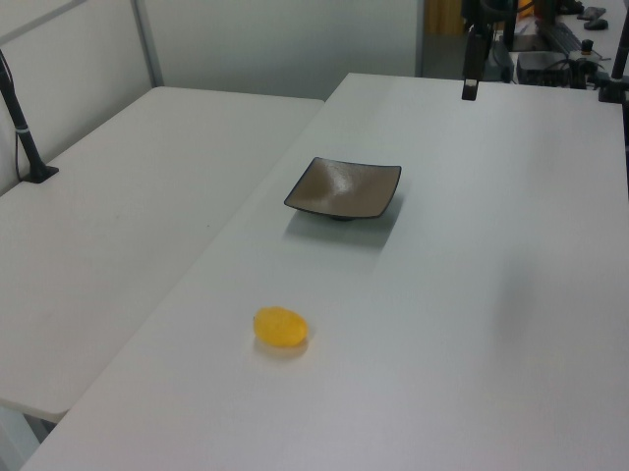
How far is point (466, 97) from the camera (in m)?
0.936
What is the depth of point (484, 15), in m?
0.872
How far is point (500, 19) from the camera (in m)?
0.877
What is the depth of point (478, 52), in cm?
87.2
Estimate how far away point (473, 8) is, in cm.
87.6
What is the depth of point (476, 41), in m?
0.867
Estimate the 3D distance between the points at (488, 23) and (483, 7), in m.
0.025
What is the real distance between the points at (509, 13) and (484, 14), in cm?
4.4
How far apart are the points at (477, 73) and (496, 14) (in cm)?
8.7
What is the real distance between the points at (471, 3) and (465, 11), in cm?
1.6
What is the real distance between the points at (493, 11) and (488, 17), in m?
0.010
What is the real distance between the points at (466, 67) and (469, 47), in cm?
2.8
